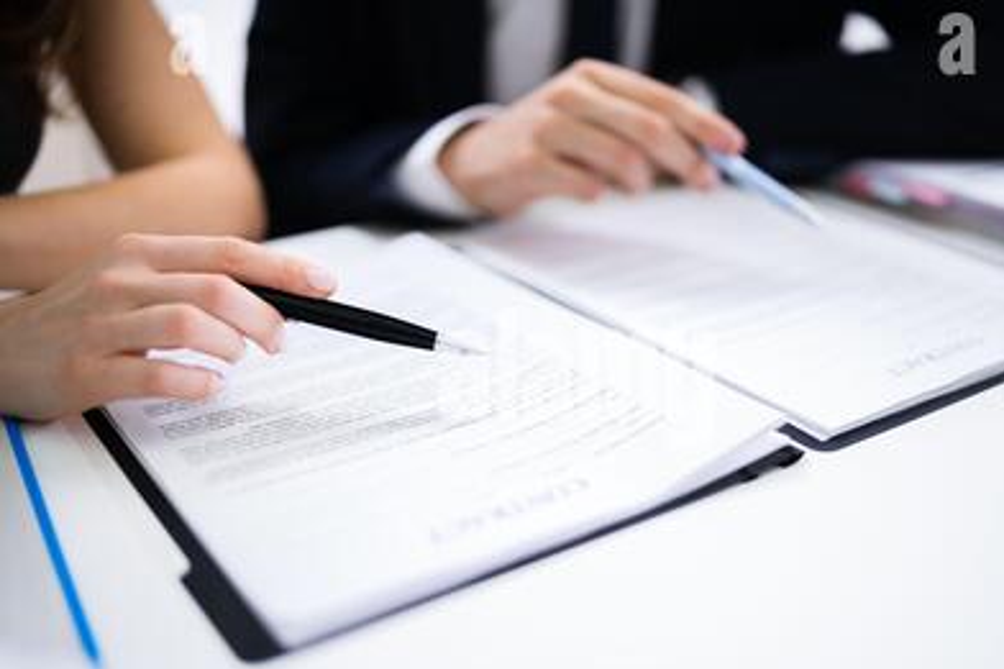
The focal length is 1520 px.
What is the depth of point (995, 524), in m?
0.60
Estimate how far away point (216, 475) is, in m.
0.60
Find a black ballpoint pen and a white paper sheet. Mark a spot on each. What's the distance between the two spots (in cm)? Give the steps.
Black ballpoint pen: pixel (359, 321), depth: about 64.6 cm
White paper sheet: pixel (429, 442), depth: about 62.2 cm
Offset across the image: about 6.0 cm
Depth offset = 64.6 - 62.2 = 2.4 cm
Total distance = sqrt(offset across the image^2 + depth offset^2) = sqrt(6.0^2 + 2.4^2) = 6.5 cm
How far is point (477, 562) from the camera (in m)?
0.56
